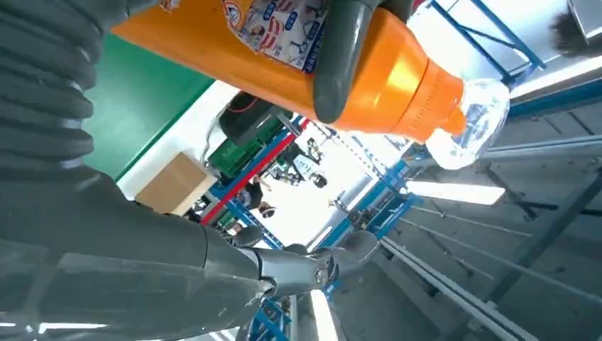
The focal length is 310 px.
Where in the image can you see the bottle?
(298, 57)

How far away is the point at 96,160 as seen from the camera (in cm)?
64.4
